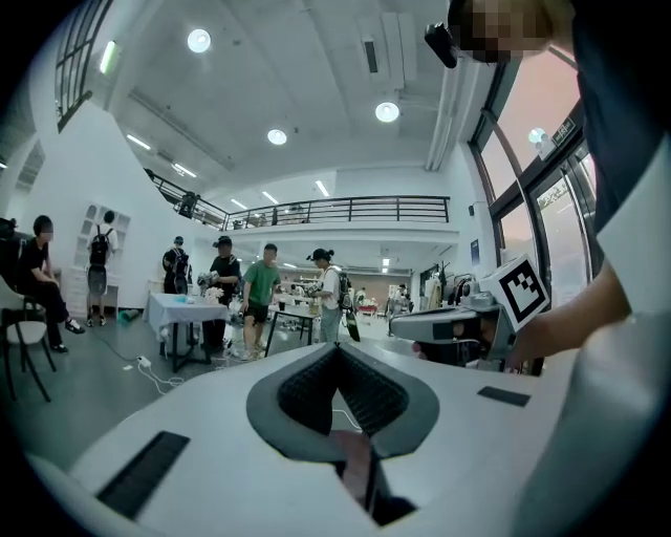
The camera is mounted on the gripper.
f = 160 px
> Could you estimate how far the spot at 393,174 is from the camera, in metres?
4.55 m
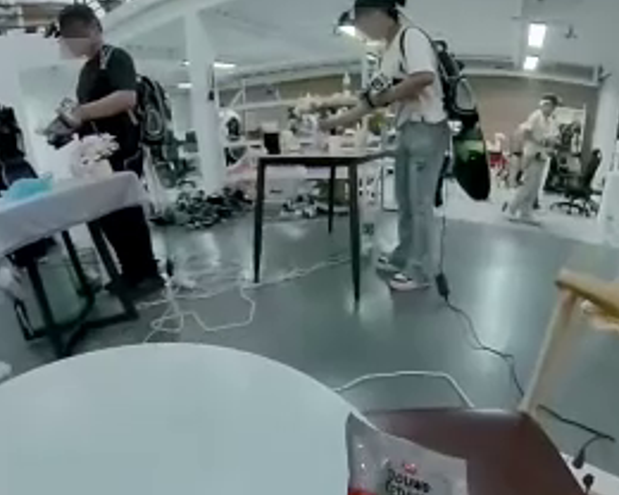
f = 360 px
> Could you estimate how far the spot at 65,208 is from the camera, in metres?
1.48 m
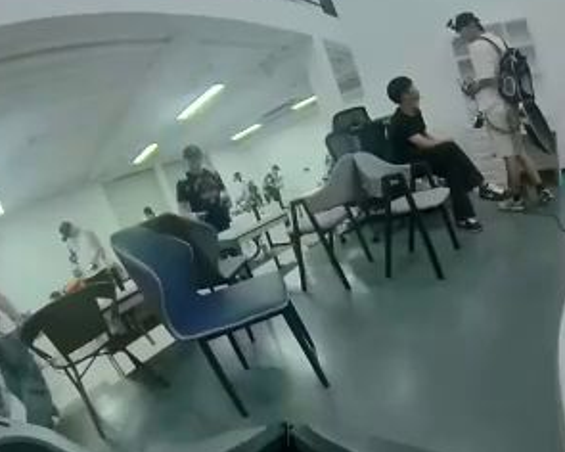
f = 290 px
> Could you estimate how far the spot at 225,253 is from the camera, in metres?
2.65 m
